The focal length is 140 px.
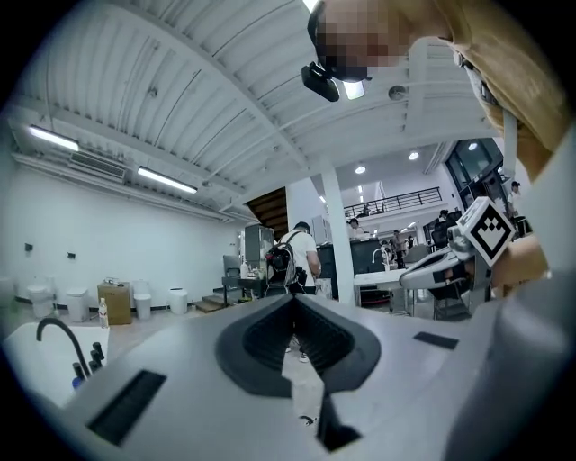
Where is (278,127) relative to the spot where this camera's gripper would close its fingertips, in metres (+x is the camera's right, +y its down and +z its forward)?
(-0.173, -1.397, 1.437)

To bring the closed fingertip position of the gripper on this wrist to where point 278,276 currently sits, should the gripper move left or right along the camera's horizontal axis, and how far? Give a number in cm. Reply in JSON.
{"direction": "left", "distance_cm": 13.7}

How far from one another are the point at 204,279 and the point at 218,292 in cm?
58.5

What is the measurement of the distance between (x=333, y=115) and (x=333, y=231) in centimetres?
167.2

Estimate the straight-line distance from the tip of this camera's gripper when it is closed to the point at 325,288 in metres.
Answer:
1.686

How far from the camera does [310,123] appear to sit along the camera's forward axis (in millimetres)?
1647

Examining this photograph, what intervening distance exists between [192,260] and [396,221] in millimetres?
9460

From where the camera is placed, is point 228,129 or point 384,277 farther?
point 228,129

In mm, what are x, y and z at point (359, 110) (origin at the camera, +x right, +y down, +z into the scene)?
(927, -1613, 1376)

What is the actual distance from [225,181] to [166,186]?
5.030ft

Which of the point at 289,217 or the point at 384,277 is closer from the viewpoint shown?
the point at 384,277

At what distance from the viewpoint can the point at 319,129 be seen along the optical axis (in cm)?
174.1

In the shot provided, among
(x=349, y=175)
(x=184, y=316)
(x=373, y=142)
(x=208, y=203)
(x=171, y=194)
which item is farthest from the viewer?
(x=349, y=175)

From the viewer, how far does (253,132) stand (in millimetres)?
1721

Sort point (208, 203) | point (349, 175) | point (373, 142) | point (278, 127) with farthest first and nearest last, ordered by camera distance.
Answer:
point (349, 175) > point (208, 203) > point (373, 142) > point (278, 127)

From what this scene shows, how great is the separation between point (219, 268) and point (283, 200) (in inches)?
111.95

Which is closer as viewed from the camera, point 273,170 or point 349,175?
point 273,170

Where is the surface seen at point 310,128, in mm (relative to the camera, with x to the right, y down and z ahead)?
(291, -1484, 1723)

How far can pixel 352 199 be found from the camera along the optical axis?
9.139 meters

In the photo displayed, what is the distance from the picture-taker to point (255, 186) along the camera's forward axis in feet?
9.474

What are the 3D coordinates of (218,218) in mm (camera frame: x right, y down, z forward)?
(-2314, -343, 4018)

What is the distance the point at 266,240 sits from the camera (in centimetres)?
316.3

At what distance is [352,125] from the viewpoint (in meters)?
1.651

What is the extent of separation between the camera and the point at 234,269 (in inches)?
161.24

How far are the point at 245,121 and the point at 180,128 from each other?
0.957 metres

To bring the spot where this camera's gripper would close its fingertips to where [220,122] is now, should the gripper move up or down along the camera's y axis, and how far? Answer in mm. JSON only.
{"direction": "up", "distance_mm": 1507}

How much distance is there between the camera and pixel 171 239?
108.69 inches
